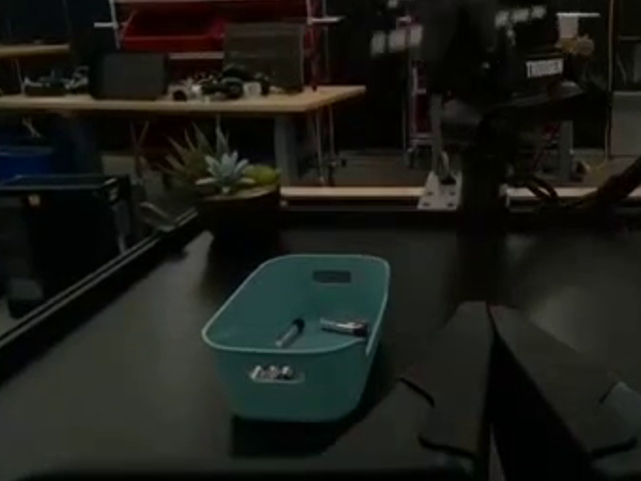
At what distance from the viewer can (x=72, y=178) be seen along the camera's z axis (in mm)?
2685

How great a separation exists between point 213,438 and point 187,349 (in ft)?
0.416

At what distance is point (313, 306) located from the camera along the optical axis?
52.5 cm

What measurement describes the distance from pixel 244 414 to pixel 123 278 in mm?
301

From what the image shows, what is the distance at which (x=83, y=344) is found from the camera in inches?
21.51

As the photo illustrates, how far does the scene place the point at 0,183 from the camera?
106.67 inches

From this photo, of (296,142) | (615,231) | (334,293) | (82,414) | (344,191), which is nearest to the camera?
(82,414)

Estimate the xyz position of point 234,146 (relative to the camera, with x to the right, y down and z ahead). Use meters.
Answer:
(-0.440, -0.505, 3.375)

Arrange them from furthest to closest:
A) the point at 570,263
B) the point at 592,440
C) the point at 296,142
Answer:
1. the point at 296,142
2. the point at 570,263
3. the point at 592,440

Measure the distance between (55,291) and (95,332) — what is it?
2270 millimetres

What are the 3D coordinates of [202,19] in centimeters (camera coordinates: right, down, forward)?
(-68.7, -132.2, 378.9)

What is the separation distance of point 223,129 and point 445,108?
2.734 meters

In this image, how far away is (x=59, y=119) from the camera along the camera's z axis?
3552mm

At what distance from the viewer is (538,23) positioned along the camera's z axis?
56.3 cm

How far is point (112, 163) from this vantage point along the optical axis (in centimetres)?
368.5

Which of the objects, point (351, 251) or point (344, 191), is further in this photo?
point (344, 191)

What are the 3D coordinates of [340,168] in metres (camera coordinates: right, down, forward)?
(0.130, -0.432, 3.709)

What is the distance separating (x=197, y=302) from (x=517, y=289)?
304 mm

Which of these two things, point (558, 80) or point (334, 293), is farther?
point (558, 80)

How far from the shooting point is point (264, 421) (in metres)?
0.414

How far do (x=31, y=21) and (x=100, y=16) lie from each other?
0.473 meters

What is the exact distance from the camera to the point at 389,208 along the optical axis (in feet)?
2.624

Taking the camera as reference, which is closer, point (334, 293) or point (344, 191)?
point (334, 293)
